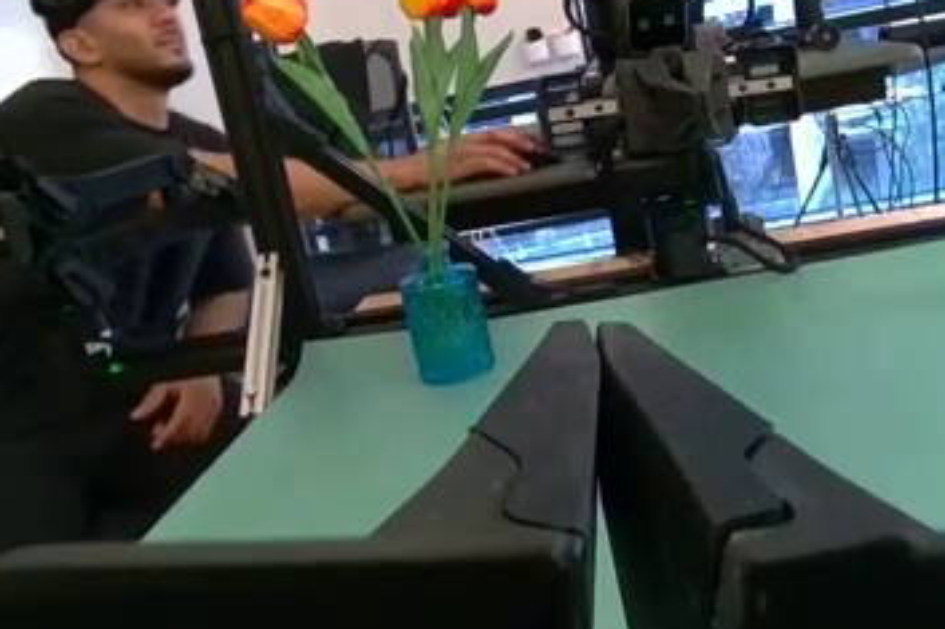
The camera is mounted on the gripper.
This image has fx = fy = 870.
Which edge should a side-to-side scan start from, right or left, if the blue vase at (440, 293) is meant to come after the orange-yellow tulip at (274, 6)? left
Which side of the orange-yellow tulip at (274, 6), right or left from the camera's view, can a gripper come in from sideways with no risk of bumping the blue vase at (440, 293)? left
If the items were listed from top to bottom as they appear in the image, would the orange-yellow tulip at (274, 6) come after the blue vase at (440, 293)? no
